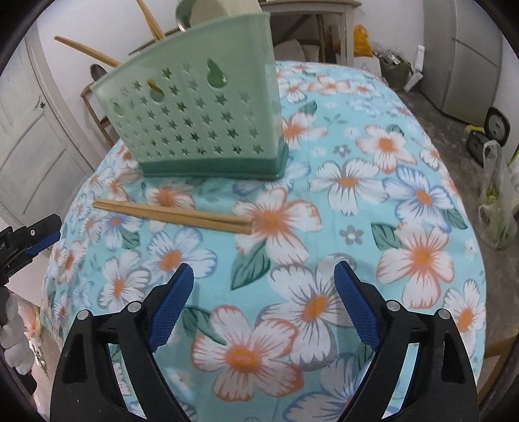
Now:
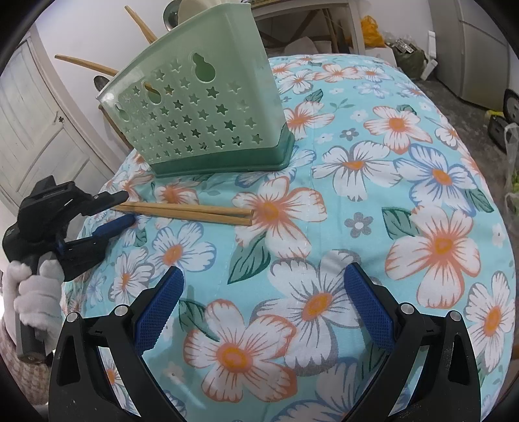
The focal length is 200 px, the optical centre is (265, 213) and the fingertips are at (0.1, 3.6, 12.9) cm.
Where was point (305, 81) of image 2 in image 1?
[299, 91]
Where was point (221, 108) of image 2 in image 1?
[227, 116]
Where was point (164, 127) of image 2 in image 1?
[161, 127]
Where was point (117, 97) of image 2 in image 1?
[114, 90]
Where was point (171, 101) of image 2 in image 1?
[174, 102]
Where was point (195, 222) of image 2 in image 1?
[192, 227]
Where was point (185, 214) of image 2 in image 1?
[181, 219]
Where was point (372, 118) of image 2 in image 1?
[363, 136]
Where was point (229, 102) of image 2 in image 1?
[237, 112]
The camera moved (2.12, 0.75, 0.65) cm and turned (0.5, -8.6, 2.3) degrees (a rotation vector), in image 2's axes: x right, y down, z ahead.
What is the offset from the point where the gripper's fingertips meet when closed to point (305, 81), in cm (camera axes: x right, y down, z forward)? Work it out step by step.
In image 1: (299, 91)
Lens distortion: too large to triangulate
Depth ~ 22.1 cm
Right of the camera ~ 5.3 cm
Down from the camera ~ -17.6 cm
Offset = (right, down, depth) - fingertips = (5.3, -17.6, 22.1) - (0.1, 3.6, 12.9) = (5.2, -21.2, 9.2) cm
If I closed now, would that point be between the fingertips? no
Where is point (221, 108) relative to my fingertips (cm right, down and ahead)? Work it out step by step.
In image 1: (227, 116)
Lens distortion: significant, but it mostly cancels in the depth
Without the rotation = (227, 116) rotated by (-0.5, 8.6, -2.3) degrees = (254, 121)
Disparity in x = 254 - 221 = 33 px
Pixels from centre = 254 - 265 = -11 px
Depth = (focal length * move right - pixels from centre * move ahead) / disparity = (200 * 2.12 - (-11) * 0.65) / 33 = (424 - (-7.15)) / 33 = 431.15 / 33 = 13.1 cm
Right of the camera ~ -3.2 cm
Down from the camera ~ -7.8 cm
Offset = (right, down, depth) - fingertips = (-3.2, -7.8, 13.1) - (0.1, 3.6, 12.9) = (-3.3, -11.4, 0.2) cm
If I closed now, would that point be between the fingertips? no
